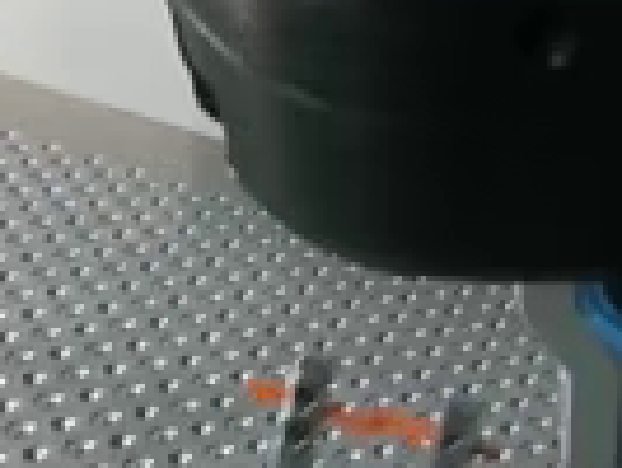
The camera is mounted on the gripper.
[request] depth check: point [142, 432] beyond point [385, 320]? Reply YES or NO.
[reply] NO
[request] For this image, determine the depth of point [16, 180]. Use cm. Just the number.
[reply] 64.6
[request] Find the distance between point [507, 423] and point [385, 320]. Use cm. Just the number.
[reply] 8.1
[request] Say how far point [16, 180] is from point [184, 212]. Use cm. Just the number.
[reply] 7.2
